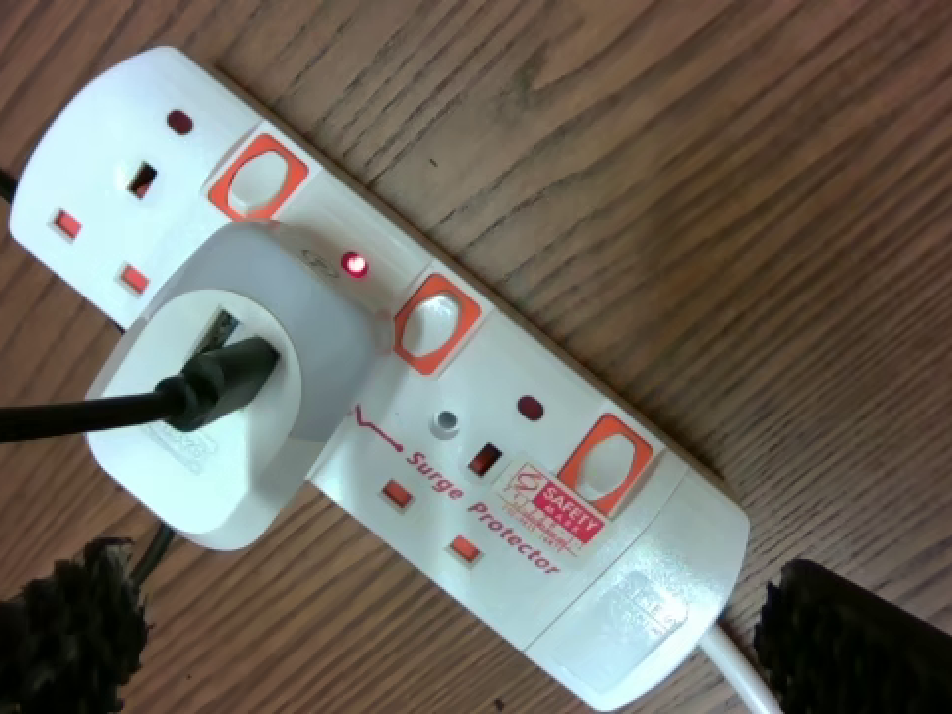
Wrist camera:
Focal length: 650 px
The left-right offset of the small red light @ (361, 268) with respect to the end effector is 2.5 centimeters left.
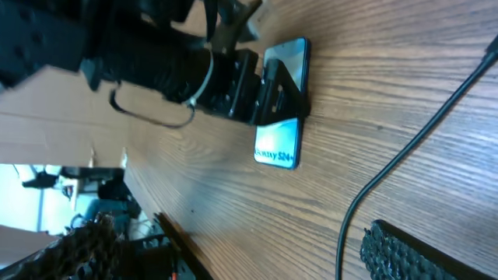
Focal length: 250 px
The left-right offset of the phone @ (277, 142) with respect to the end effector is 3.7 centimeters right.
